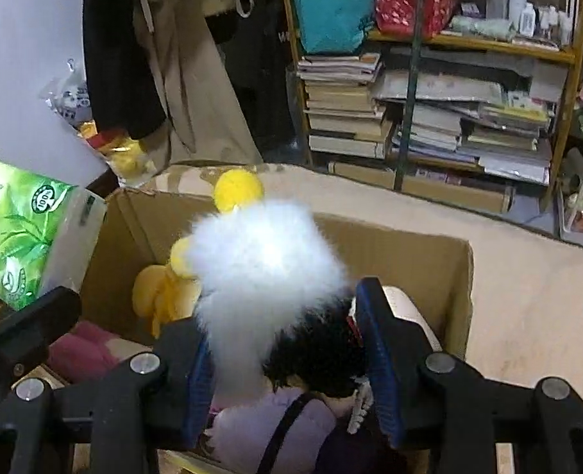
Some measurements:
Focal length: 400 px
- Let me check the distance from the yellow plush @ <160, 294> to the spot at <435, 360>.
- 20.7 centimetres.
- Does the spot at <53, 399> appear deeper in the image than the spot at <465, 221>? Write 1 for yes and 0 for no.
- 0
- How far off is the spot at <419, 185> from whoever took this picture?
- 99.2 centimetres.
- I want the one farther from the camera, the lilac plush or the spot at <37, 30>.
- The spot at <37, 30>.
